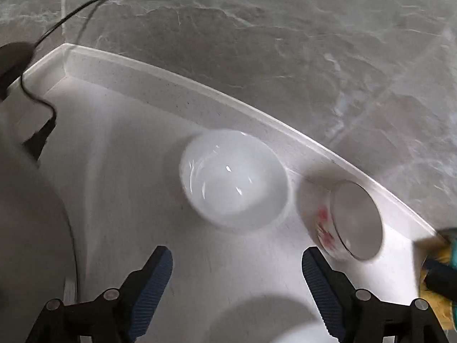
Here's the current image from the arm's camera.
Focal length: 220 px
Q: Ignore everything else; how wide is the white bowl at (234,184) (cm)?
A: 12.4
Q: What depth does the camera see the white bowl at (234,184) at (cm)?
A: 27.3
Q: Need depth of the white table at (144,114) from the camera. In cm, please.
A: 30.9
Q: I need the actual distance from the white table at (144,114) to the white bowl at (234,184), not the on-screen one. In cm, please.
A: 18.9
